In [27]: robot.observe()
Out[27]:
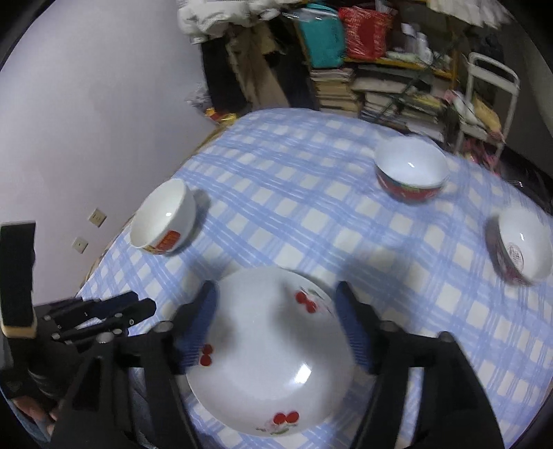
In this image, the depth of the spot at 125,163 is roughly 921mm.
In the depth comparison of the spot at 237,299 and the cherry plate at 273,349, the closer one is the cherry plate at 273,349.
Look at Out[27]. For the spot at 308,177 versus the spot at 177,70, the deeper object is the spot at 177,70.
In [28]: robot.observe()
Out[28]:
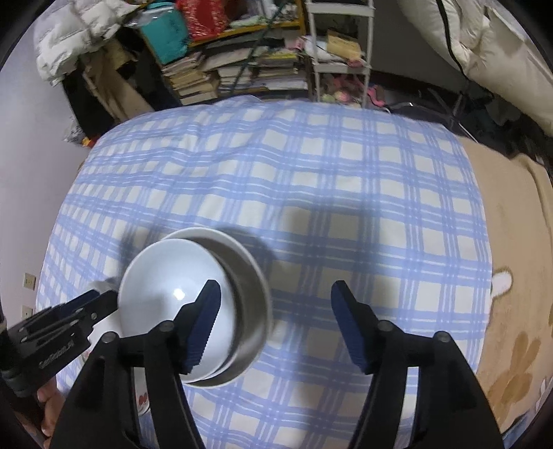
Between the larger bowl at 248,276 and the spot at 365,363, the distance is 104mm.
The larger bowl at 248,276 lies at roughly 151mm from the camera.
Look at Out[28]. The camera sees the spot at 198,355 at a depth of 74mm.
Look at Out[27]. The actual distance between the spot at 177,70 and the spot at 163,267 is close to 1150mm.
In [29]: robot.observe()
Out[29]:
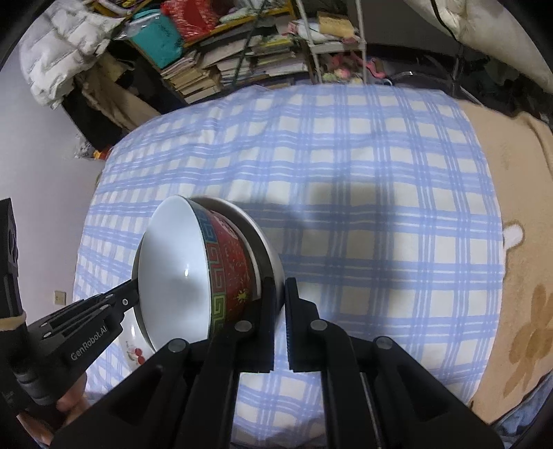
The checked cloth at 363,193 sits 219mm from the camera.
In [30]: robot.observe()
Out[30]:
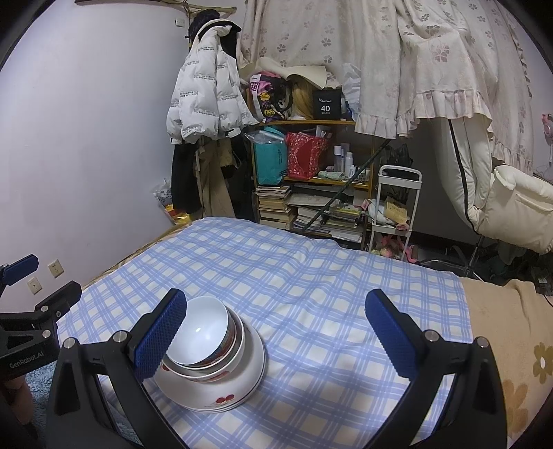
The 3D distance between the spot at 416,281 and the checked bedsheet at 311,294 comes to 252mm.
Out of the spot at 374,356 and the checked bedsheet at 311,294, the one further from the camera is the checked bedsheet at 311,294.
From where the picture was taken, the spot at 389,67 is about 644mm away.
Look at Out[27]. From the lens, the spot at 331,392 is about 152mm away.
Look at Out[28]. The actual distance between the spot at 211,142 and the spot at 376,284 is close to 282mm.
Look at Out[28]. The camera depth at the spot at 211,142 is 288mm.
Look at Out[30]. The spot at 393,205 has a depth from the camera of 876mm.
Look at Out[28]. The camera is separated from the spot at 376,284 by 176mm.
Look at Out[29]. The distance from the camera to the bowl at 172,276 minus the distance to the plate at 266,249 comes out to 36mm.
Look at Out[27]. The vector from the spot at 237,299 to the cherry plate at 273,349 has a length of 73mm.
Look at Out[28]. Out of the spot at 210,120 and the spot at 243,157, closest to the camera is the spot at 243,157.
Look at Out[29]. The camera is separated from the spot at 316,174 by 245mm.
